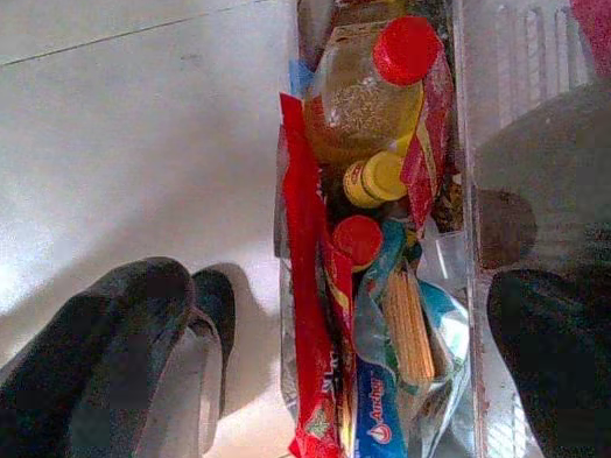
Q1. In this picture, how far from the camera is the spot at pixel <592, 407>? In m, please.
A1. 0.069 meters.

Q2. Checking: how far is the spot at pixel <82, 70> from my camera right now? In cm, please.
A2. 59.7 centimeters.

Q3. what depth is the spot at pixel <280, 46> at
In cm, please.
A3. 63.8 centimeters.

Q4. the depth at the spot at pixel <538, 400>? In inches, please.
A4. 3.3 inches.

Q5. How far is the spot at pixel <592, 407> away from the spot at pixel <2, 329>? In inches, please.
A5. 26.8 inches.

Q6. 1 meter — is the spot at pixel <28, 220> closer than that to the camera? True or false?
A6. True.

